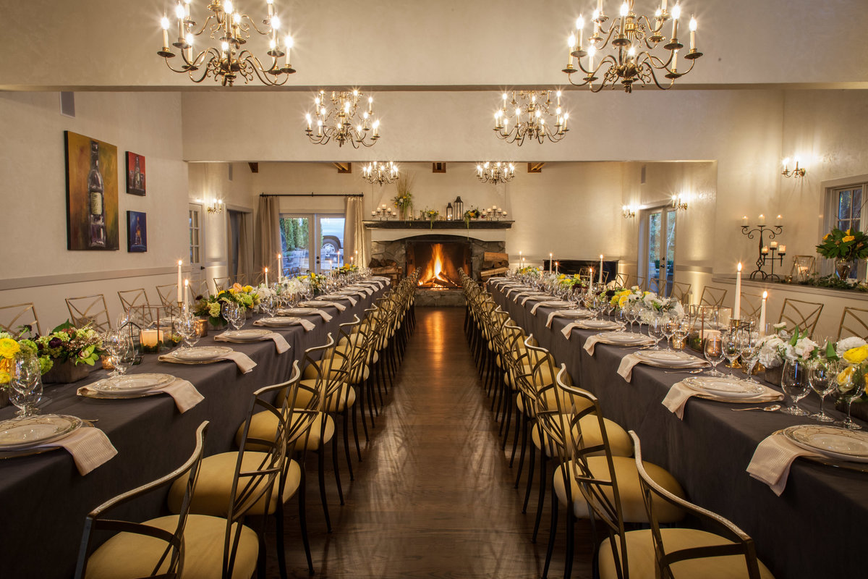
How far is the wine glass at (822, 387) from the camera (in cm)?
160.7
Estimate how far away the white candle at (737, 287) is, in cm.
241.4
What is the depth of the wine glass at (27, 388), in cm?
164.1
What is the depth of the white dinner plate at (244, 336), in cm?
315.8
